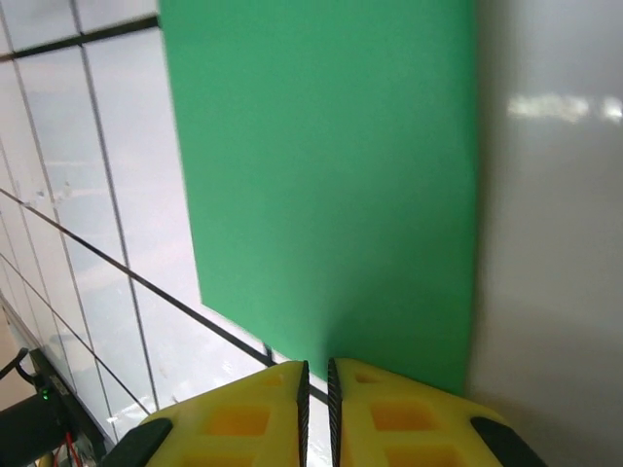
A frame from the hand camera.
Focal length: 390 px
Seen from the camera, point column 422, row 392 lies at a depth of 7.2 cm.
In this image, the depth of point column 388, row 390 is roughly 7.3 cm.
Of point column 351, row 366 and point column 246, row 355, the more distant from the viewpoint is point column 246, row 355.
